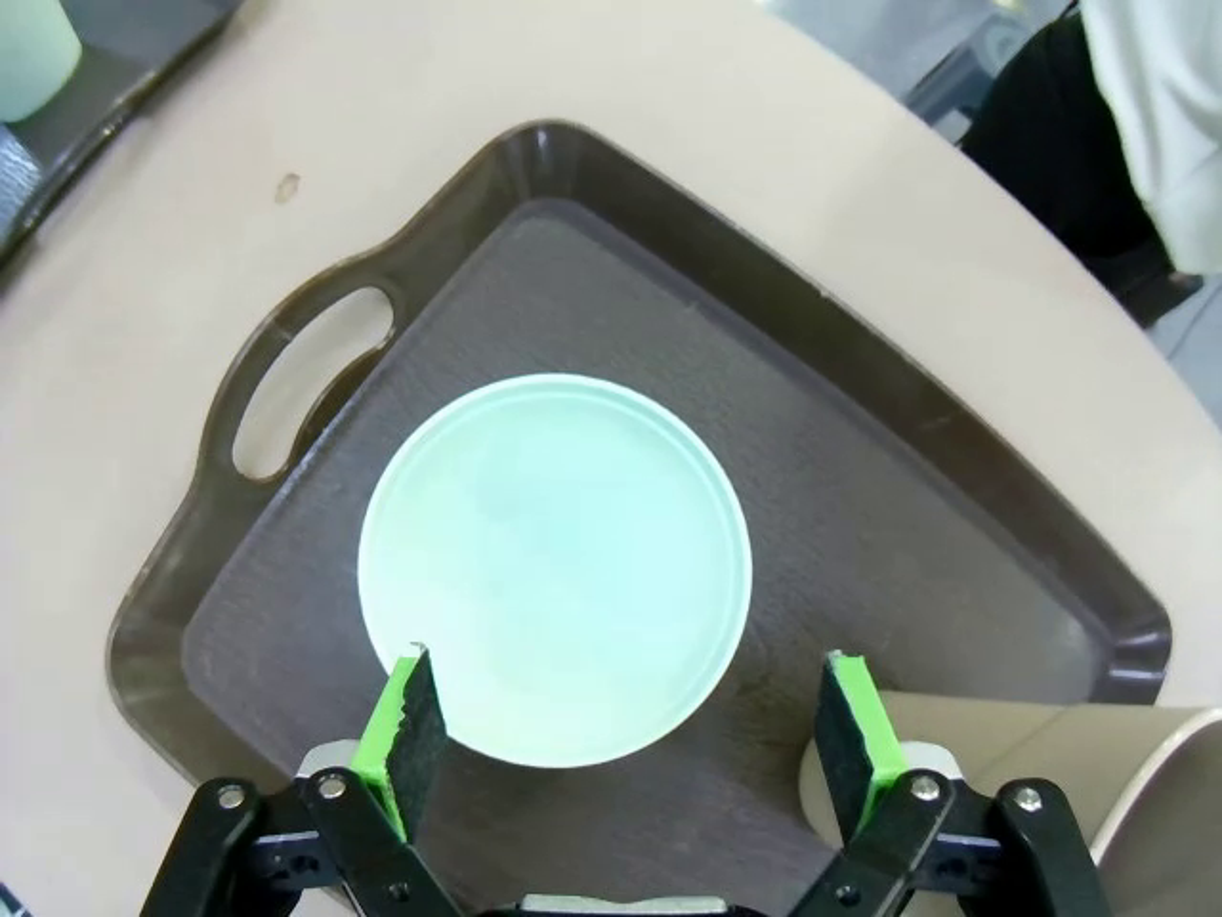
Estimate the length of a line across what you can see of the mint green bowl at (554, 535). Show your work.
Actual size ≈ 11.1 cm
Opposite edges: (418, 429), (696, 708)
Size in the image = √((696 - 418)² + (708 - 429)²) = 394 px
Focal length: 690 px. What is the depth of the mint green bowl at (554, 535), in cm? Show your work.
Depth = focal length · actual size / size in the image = 690 · 11.1 / 394 = 19.4 cm
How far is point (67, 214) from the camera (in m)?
0.24
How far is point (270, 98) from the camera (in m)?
0.26
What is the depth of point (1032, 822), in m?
0.08
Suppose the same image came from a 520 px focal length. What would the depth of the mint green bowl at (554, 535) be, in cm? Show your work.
Depth = focal length · actual size / size in the image = 520 · 11.1 / 394 = 14.6 cm
